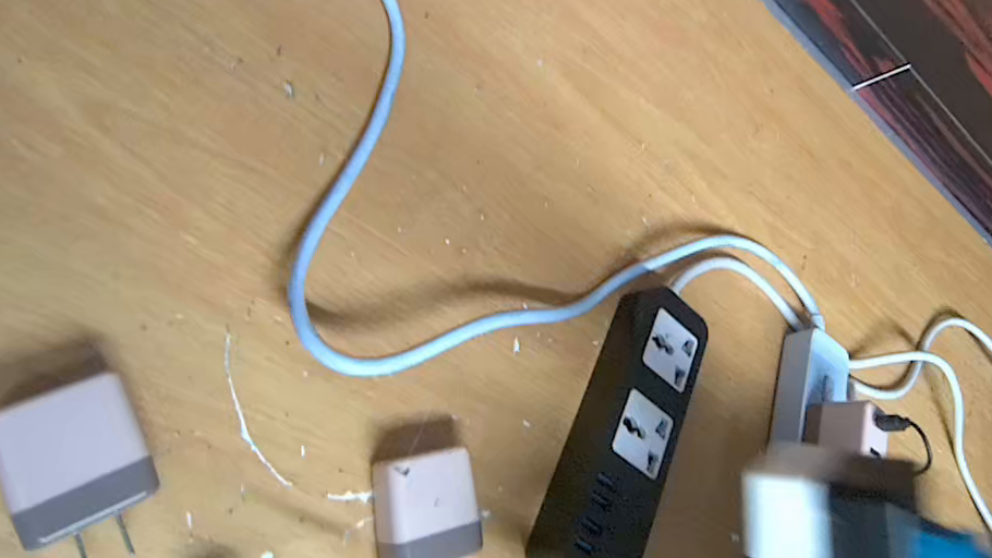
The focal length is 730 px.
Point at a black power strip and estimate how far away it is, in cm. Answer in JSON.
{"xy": [594, 521], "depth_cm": 36.5}
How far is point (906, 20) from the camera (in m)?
0.61
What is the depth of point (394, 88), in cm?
37.9
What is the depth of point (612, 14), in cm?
49.5
